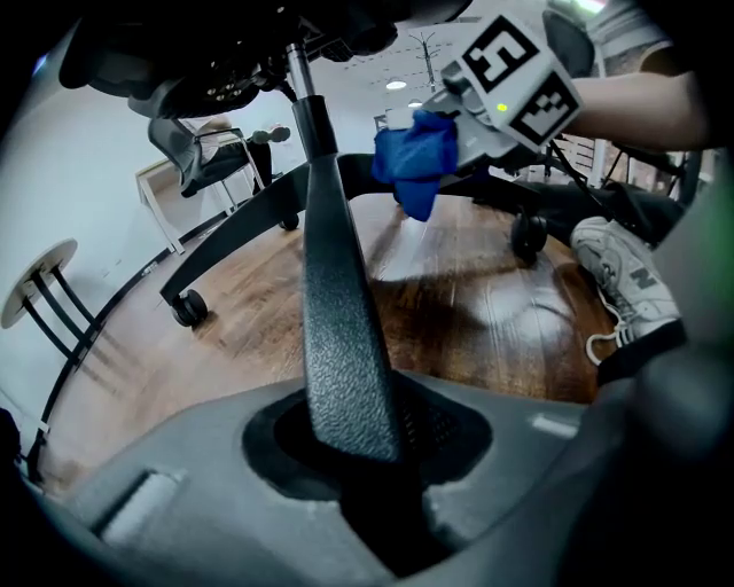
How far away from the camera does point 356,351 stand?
83 millimetres

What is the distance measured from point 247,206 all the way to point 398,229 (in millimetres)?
288

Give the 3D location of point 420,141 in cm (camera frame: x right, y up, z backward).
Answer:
(4.7, 13.4, -12.5)

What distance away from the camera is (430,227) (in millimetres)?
349

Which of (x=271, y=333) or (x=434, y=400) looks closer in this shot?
(x=434, y=400)

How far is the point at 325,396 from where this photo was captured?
73 mm

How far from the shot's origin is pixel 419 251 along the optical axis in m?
0.287

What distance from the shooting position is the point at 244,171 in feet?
4.956

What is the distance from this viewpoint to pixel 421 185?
0.154 metres

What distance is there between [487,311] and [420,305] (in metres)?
0.079

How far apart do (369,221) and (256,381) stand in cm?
40.8

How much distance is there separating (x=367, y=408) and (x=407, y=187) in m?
0.188

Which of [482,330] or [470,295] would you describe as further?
[470,295]

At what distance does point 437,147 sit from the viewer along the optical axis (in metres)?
0.118

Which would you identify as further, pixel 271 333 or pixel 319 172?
pixel 271 333

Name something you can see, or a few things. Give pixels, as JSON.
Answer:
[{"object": "caster", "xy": [188, 307]}]

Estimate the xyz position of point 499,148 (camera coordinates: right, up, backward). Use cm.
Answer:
(10.6, 11.4, -9.6)

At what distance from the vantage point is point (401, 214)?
0.432 metres
